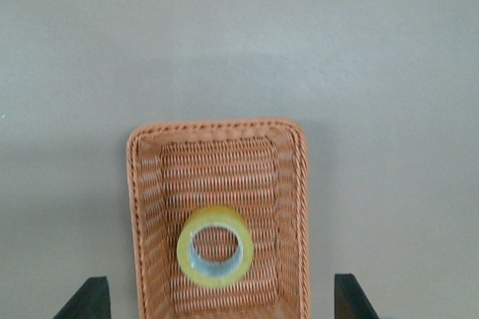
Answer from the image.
1. from the fingertips, is the tape under 29 cm away
no
